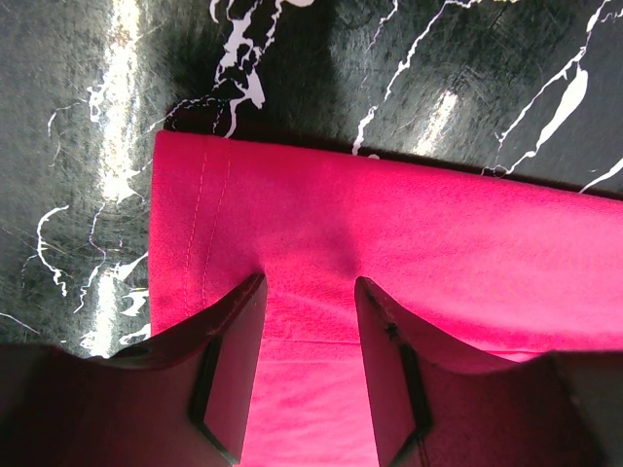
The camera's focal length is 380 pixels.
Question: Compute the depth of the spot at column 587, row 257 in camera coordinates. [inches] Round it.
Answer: I'd say 7in.

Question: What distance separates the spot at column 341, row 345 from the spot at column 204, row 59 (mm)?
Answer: 136mm or so.

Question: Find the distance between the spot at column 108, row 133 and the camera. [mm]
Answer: Depth: 107mm.

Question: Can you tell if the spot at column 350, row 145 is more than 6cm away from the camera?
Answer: Yep

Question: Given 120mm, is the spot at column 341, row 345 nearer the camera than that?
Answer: Nope

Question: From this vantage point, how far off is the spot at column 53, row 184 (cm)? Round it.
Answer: Estimated at 11cm.

